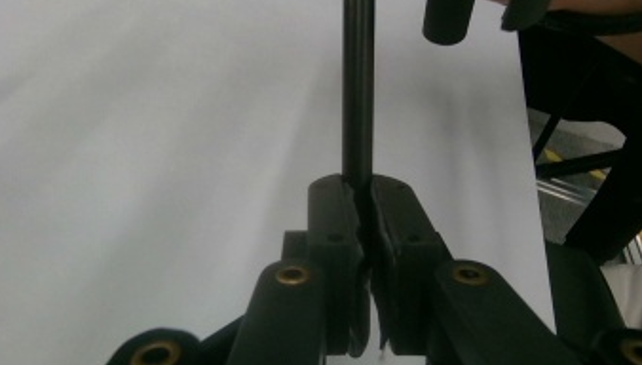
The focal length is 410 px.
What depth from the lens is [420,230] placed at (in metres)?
0.080

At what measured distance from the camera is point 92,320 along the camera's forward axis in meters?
0.154

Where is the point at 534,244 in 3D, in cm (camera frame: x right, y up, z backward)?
(12.4, -3.6, -23.9)

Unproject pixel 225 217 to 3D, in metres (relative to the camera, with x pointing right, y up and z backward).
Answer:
(-0.046, -0.017, -0.198)

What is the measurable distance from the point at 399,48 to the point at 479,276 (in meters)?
0.307

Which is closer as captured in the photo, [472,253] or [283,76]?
[472,253]

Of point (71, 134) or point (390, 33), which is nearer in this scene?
point (71, 134)

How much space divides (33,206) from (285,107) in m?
0.146

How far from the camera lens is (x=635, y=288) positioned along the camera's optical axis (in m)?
0.300

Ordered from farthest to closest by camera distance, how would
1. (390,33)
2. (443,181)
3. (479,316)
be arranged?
(390,33) → (443,181) → (479,316)

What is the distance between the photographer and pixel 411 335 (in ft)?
0.256

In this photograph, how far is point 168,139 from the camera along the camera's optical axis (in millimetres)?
220

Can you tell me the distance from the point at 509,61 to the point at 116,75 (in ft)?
1.093

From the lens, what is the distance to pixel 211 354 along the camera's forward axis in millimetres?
61

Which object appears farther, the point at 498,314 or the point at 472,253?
the point at 472,253

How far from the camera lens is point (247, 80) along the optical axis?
269mm

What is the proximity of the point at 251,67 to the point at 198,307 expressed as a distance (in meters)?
0.171

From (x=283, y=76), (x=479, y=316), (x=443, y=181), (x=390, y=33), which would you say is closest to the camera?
(x=479, y=316)

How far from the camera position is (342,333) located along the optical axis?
7.6 cm

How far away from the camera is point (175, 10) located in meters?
0.300

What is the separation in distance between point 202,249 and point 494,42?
352 mm

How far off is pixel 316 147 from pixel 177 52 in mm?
115

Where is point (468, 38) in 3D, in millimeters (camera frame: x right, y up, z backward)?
(140, 136, -392)
